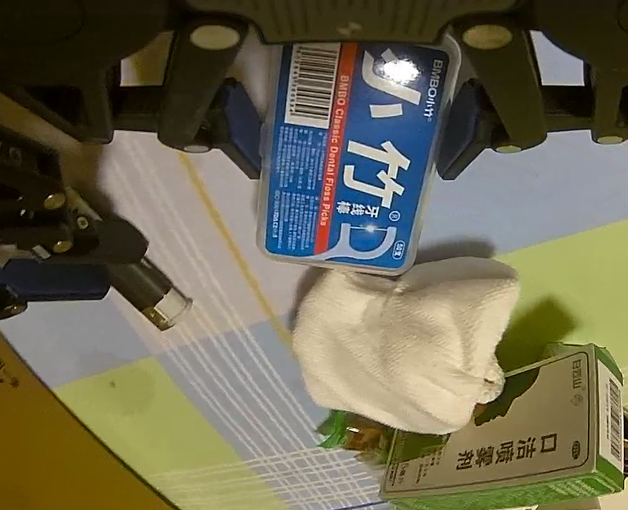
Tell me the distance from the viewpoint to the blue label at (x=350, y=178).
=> 139 mm
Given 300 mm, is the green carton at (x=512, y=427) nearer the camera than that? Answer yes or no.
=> yes
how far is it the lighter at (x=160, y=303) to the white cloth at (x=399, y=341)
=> 111 mm
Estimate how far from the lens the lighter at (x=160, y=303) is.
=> 206 mm
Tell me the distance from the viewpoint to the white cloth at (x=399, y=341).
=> 166 mm
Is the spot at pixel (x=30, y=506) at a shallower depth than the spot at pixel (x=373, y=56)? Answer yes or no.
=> no
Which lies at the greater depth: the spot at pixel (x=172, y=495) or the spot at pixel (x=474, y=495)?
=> the spot at pixel (x=172, y=495)
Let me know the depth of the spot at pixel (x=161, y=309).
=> 208 mm
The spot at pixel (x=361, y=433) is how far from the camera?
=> 234 mm
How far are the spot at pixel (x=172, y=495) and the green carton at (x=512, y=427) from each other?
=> 268 mm
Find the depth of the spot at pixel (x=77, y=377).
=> 256 mm
